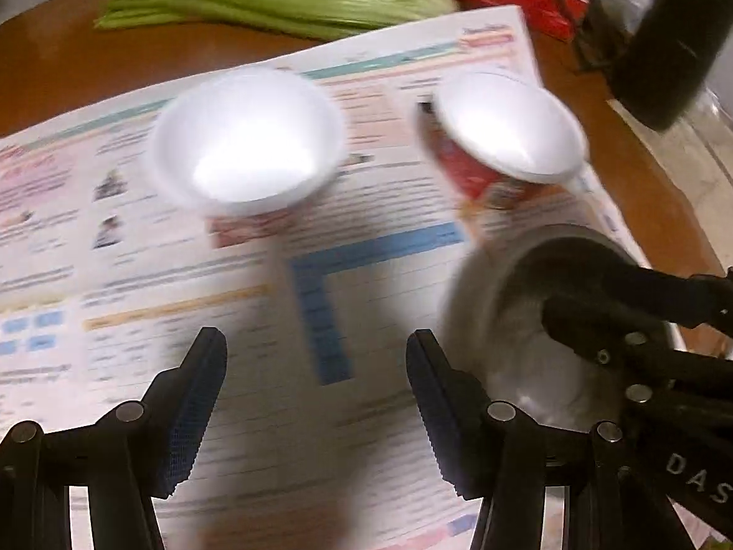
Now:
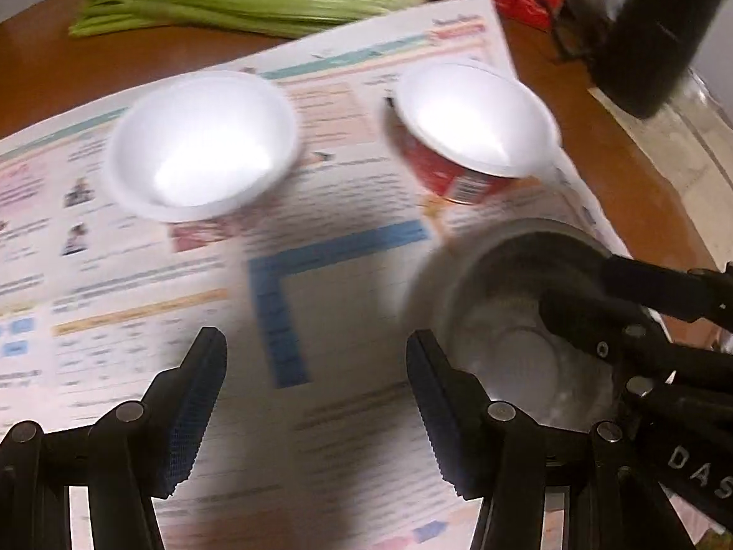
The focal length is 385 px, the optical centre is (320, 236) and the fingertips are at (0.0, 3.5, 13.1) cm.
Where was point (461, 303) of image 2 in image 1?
[497, 306]
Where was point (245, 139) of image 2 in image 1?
[289, 138]
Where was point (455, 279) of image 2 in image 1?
[491, 281]
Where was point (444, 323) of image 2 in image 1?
[483, 325]
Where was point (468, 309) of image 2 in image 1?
[501, 312]
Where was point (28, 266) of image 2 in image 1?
[56, 258]
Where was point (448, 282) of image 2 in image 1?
[485, 284]
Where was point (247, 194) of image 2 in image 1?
[295, 192]
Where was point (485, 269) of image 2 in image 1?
[519, 272]
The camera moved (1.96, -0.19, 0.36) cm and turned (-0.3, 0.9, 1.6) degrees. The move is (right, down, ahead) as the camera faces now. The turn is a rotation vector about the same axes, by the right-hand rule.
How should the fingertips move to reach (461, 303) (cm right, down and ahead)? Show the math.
Same point in image 1: (497, 306)
Lens distortion: too large to triangulate
Depth ≈ 16.9 cm
Right of the camera ≈ 6.6 cm
Down from the camera ≈ 3.1 cm
Offset = (right, down, depth) - fingertips = (6.6, 3.1, 16.9) - (0.0, 3.5, 13.1) = (6.6, -0.4, 3.8) cm
If I closed now, would that point be between the fingertips? no
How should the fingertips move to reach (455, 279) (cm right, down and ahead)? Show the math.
Same point in image 1: (491, 281)
Lens distortion: too large to triangulate
Depth ≈ 16.5 cm
Right of the camera ≈ 6.1 cm
Down from the camera ≈ 1.9 cm
Offset = (right, down, depth) - fingertips = (6.1, 1.9, 16.5) - (0.0, 3.5, 13.1) = (6.1, -1.6, 3.4) cm
If I closed now, would that point be between the fingertips? no
